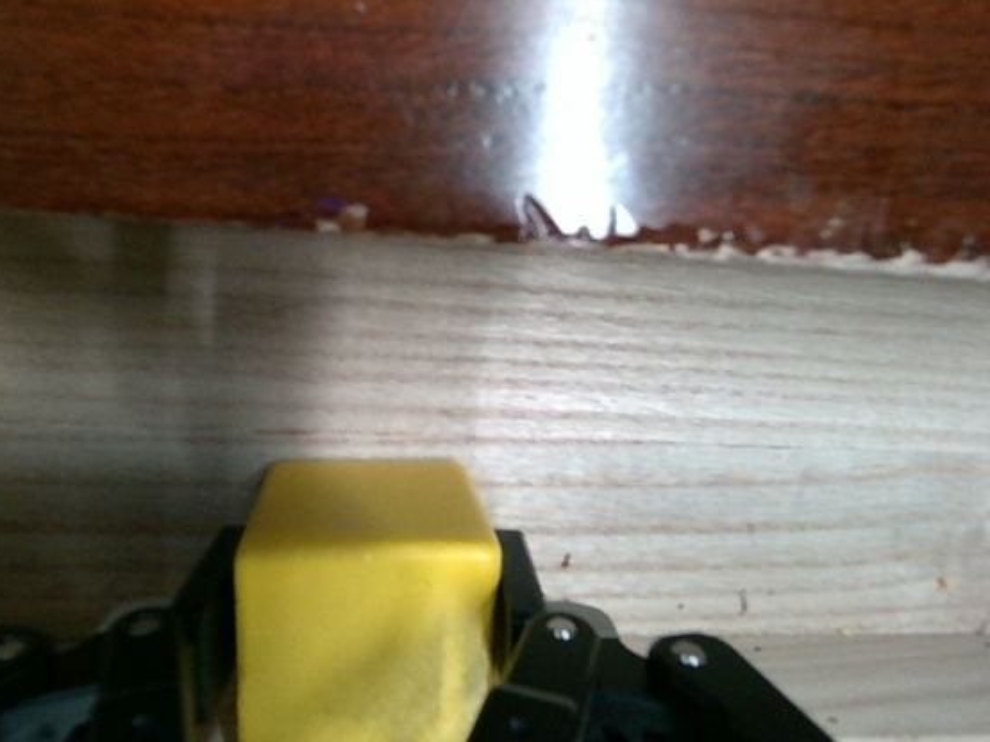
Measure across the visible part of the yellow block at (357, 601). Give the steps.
Actual size ~ 4.8 cm
Endpoints: (236, 601), (494, 601)
Apparent size = 494 - 236 = 258 px
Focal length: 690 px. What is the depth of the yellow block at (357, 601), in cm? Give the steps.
Distance from the camera = focal length * actual size / apparent size = 690 * 4.8 / 258 = 12.8 cm
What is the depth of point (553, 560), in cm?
18.4
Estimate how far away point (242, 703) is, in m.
0.128
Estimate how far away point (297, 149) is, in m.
0.080
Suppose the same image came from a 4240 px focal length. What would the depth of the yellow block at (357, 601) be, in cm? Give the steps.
Distance from the camera = focal length * actual size / apparent size = 4240 * 4.8 / 258 = 78.9 cm
